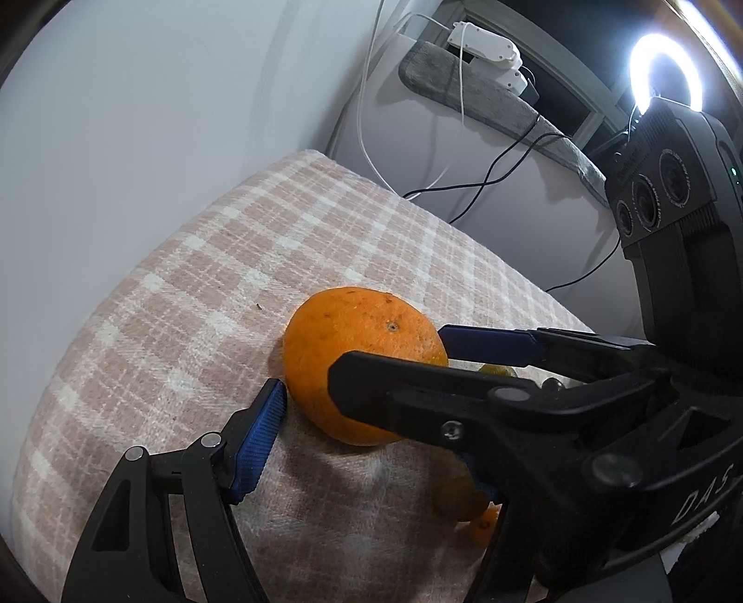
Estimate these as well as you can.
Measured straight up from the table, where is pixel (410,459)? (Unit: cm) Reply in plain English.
Pixel (410,459) is 0.0 centimetres above the table.

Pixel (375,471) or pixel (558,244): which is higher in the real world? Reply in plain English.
The one that's higher is pixel (558,244).

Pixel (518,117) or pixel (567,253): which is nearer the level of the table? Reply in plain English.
The one that's lower is pixel (567,253).

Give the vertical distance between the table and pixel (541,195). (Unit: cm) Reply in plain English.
Measured up from the table, pixel (541,195) is at 8.3 centimetres.

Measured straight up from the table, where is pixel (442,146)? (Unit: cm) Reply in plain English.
Measured up from the table, pixel (442,146) is at 5.3 centimetres.

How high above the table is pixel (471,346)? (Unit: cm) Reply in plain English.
Relative to the table, the height of pixel (471,346) is 3.5 centimetres.

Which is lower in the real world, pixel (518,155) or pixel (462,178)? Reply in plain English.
The one that's lower is pixel (462,178).

